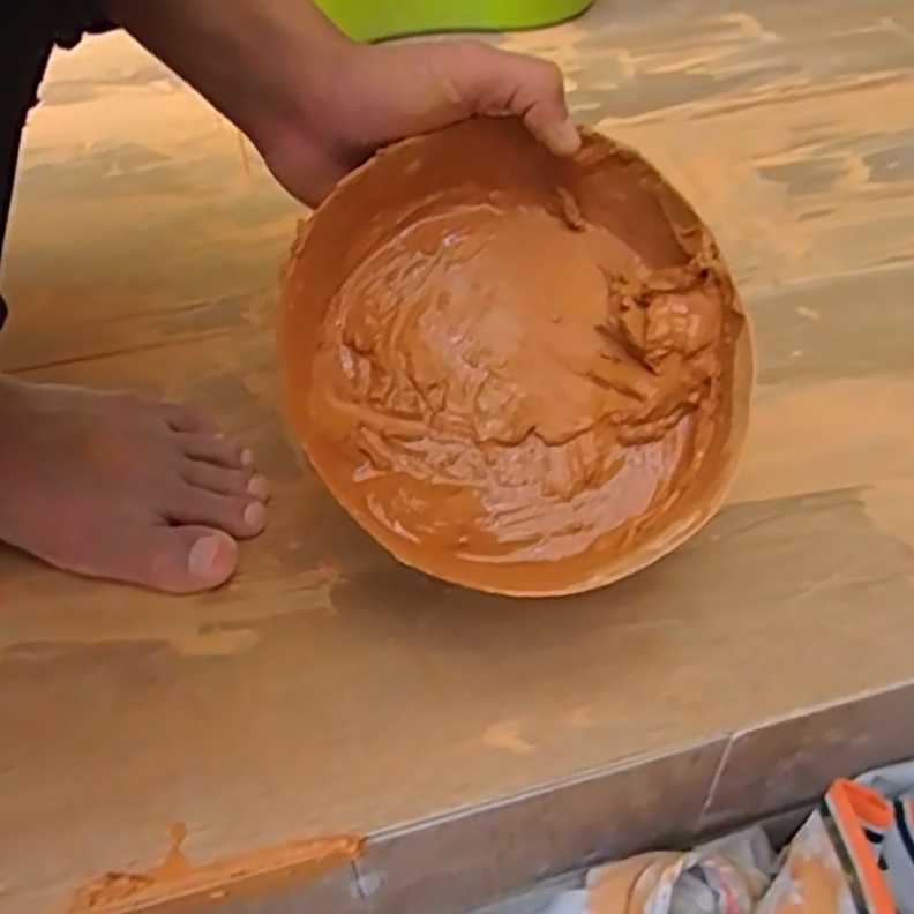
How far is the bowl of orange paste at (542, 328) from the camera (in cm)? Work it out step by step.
Edges: (512, 119), (512, 594)
Real span ≈ 20.0 cm
Apparent span = 594 - 119 = 475 px
Focal length ≈ 870 px
Depth = focal length * real span / apparent span = 870 * 20.0 / 475 = 36.6 cm
